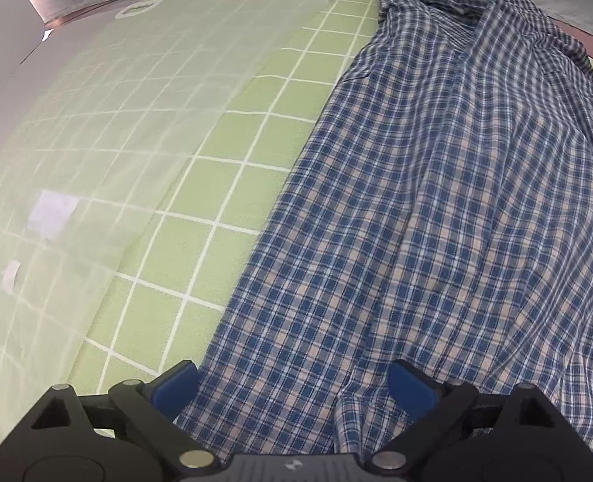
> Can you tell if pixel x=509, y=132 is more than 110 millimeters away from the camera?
Yes
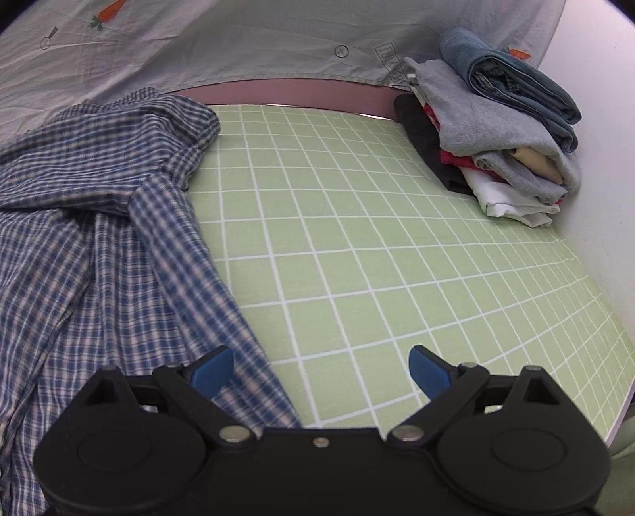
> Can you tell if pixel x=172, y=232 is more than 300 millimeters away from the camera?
No
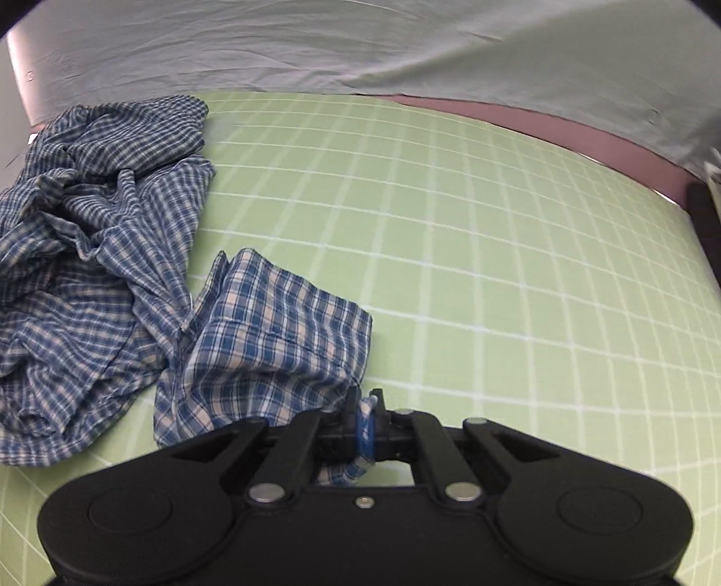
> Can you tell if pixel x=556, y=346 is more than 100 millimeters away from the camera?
Yes
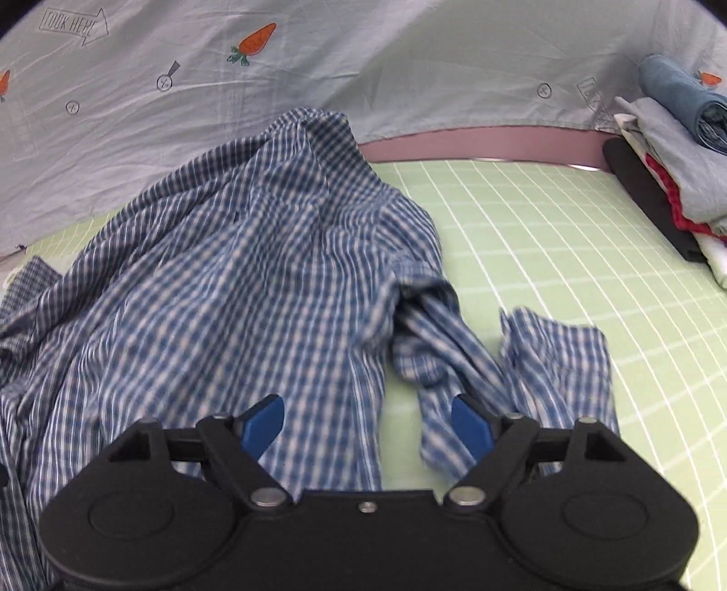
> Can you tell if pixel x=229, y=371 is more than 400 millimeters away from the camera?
No
